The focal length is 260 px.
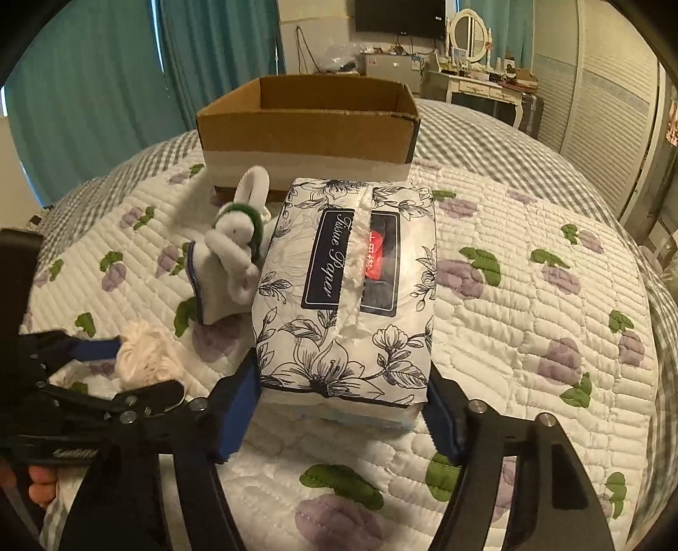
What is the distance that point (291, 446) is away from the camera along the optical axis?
13.6 centimetres

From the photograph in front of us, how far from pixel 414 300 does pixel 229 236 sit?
0.10 metres

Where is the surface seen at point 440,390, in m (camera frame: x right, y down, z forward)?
(0.037, 0.039, 0.085)

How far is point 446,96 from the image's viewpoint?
140.6 centimetres

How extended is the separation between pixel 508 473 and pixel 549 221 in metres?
0.29

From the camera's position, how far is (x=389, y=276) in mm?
104

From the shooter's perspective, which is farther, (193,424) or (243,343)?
(243,343)

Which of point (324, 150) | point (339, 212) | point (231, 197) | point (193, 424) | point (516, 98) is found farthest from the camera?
point (516, 98)

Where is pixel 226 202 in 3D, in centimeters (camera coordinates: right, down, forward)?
(-13.5, -10.0, 28.6)

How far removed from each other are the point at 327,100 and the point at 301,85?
0.05m

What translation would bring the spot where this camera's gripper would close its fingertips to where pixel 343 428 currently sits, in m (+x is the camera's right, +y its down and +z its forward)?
(0.002, 0.050, 0.012)

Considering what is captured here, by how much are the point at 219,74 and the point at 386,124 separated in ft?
7.11

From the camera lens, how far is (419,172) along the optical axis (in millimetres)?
325

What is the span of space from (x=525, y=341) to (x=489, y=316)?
37mm

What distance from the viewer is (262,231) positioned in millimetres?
152

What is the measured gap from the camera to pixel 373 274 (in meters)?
0.10

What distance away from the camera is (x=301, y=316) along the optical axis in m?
0.10

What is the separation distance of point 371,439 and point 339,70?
1.90 m

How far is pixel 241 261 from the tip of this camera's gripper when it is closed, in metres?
0.07

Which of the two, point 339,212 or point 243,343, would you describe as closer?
point 339,212

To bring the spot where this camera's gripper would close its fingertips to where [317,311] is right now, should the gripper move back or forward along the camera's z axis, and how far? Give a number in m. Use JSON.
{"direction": "back", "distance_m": 0.029}

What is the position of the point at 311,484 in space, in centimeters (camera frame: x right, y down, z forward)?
(-1.5, 11.5, 11.8)

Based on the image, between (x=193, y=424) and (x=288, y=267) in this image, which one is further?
(x=288, y=267)

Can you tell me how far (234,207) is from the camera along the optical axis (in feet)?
0.47

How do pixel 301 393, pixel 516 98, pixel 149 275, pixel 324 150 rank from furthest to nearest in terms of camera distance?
pixel 516 98 → pixel 149 275 → pixel 324 150 → pixel 301 393

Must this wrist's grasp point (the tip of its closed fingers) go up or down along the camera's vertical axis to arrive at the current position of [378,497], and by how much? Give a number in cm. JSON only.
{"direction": "down", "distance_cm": 8.4}

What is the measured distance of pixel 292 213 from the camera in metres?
0.13
